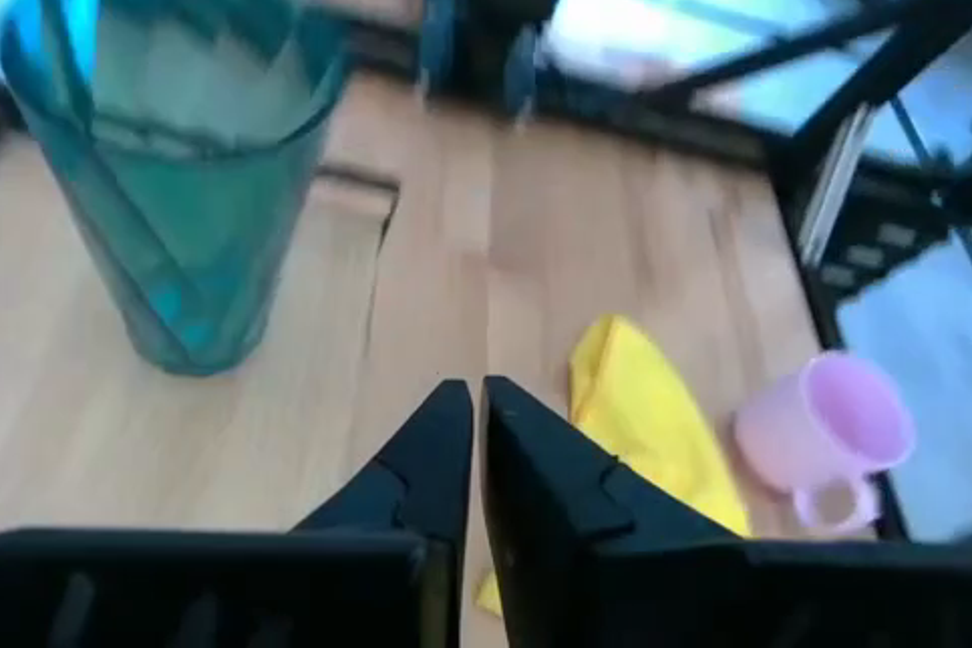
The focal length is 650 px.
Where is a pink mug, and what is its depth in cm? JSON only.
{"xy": [824, 433], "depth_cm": 44.3}
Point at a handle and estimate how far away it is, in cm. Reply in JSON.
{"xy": [864, 514], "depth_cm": 43.2}
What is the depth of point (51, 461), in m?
0.261
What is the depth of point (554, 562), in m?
0.066
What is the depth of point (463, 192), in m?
0.610
